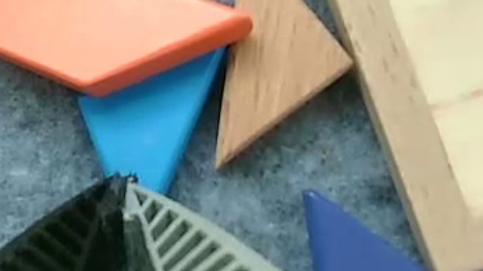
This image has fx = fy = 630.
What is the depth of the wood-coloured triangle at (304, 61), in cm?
12.0
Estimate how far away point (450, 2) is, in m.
0.123
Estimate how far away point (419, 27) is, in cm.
12.3
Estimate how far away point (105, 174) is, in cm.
12.7
